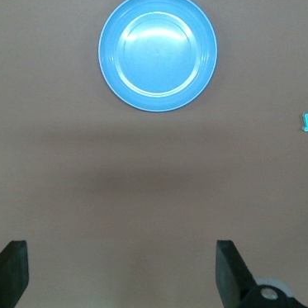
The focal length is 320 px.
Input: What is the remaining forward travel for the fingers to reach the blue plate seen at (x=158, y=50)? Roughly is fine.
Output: 40cm
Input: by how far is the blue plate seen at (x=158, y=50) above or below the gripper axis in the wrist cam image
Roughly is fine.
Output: 16cm up
